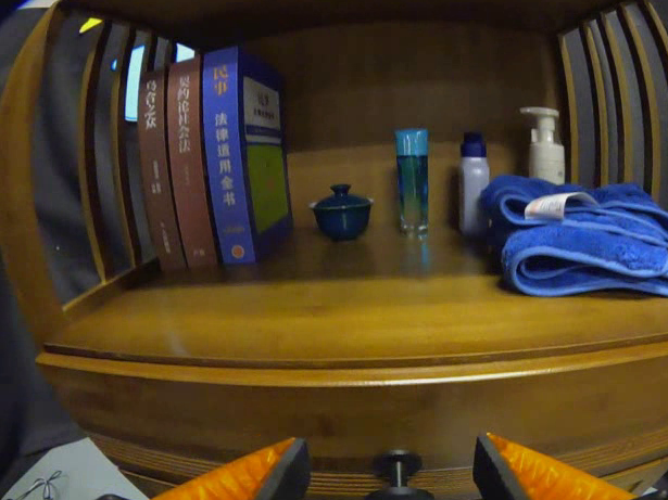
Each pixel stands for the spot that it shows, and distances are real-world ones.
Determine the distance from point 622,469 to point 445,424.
181 millimeters
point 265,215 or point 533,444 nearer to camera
point 533,444
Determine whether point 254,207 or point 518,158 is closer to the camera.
point 254,207
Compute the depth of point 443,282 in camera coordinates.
259 millimeters
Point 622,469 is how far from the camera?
148 millimeters
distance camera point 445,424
150 millimeters
